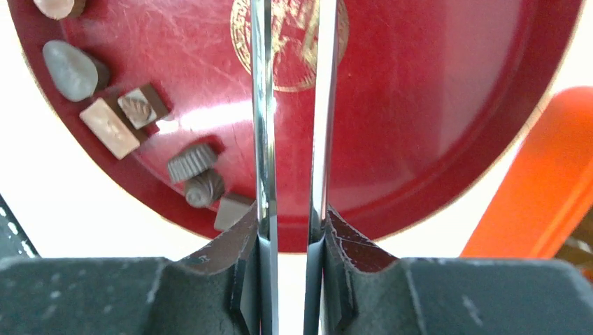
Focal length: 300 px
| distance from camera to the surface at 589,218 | 18.0 centimetres |
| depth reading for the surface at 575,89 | 18.6 centimetres |
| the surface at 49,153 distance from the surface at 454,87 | 28.9 centimetres |
